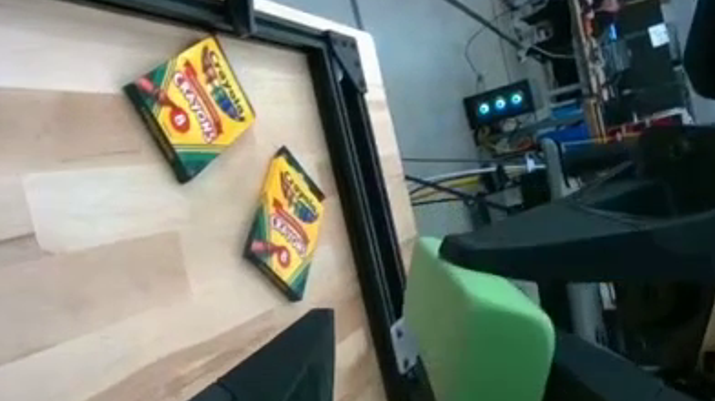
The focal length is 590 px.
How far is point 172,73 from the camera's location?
397 mm

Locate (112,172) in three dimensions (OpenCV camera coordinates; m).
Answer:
(-0.142, -0.016, 0.345)

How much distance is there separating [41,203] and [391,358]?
375 millimetres

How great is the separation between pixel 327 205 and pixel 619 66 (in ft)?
17.087

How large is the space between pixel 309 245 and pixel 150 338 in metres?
0.181

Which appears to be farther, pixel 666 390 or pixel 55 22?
pixel 55 22

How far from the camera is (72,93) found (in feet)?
1.090

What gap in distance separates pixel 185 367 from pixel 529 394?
31.9 centimetres

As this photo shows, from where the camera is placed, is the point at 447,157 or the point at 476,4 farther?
the point at 476,4

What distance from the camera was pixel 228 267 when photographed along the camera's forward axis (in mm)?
418

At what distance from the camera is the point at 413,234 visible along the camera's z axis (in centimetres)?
71.5

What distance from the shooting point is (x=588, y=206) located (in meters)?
0.126

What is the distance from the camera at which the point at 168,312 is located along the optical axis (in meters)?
0.359

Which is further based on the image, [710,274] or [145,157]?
[145,157]

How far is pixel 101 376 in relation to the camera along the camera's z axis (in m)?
0.309

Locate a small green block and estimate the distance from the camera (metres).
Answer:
(480, 354), 0.082 metres

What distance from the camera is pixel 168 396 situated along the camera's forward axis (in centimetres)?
34.6

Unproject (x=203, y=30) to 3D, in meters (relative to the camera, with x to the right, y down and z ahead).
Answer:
(-0.114, -0.126, 0.445)
